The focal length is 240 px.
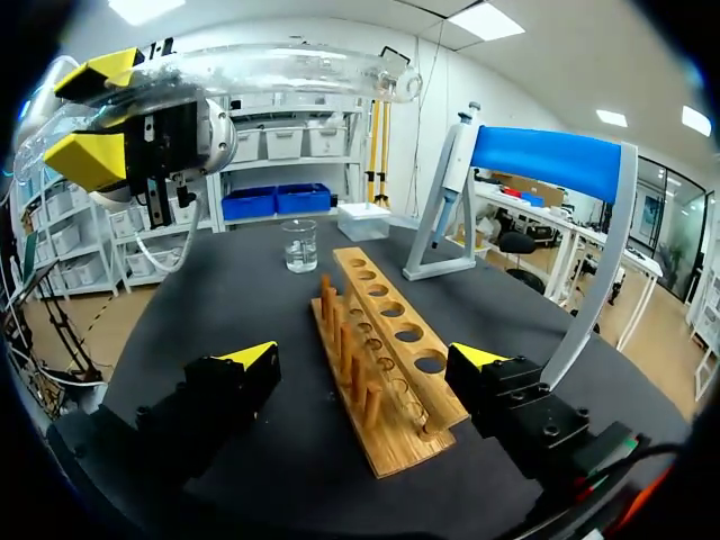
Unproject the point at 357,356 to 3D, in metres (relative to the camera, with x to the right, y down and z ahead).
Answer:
(-0.006, 0.066, 0.159)

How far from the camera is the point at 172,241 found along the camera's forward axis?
161.4cm

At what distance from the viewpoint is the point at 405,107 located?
2.15 m

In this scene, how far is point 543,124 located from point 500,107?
147.4cm

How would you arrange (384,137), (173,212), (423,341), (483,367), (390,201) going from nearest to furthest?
(483,367) < (423,341) < (173,212) < (384,137) < (390,201)

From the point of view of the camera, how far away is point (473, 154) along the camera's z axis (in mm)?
293

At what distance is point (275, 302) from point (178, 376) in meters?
0.18

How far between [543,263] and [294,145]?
3.06 metres

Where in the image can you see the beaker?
(300, 243)

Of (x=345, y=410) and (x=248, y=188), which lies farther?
(x=248, y=188)

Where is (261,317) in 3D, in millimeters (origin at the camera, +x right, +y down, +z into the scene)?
(-142, 75, 299)

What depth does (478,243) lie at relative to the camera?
2.08 m

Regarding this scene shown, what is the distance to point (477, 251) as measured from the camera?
2005 millimetres

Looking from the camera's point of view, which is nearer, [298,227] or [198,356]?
[198,356]

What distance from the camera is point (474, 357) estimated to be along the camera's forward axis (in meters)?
0.08

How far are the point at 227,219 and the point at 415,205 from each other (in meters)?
2.02

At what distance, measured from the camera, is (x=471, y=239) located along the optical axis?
42.9 cm

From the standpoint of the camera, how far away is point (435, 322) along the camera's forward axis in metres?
0.30
